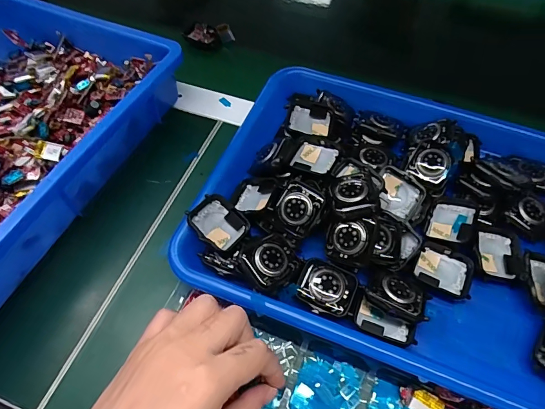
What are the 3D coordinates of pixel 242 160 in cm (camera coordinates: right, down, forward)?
(-2.6, -3.9, 34.2)

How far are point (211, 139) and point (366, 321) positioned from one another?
231mm

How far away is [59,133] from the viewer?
0.371m

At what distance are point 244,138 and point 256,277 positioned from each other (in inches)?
5.21

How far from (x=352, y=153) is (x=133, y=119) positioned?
200mm

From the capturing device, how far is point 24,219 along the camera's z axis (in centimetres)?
27.3

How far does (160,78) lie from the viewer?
14.37 inches

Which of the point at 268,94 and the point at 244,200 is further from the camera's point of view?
the point at 268,94

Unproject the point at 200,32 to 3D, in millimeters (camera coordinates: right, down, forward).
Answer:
(-90, -214, 481)

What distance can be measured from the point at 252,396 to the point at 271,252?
93 mm

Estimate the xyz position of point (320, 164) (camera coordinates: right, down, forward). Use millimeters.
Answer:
(40, -33, 322)

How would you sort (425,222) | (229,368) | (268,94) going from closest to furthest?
(229,368) → (425,222) → (268,94)

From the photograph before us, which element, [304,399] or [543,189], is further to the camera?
[543,189]

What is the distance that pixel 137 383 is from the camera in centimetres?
20.0

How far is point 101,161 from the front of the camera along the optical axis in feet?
1.091

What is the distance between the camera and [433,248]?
30.3 centimetres

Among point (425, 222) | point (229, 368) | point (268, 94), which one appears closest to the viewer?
point (229, 368)

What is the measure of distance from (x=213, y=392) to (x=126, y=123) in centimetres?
24.5

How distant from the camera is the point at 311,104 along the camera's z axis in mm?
355

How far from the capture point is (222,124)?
405 millimetres

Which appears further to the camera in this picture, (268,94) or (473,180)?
(268,94)

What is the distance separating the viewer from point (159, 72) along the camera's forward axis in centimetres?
35.9

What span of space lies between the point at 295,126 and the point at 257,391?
21.7 cm
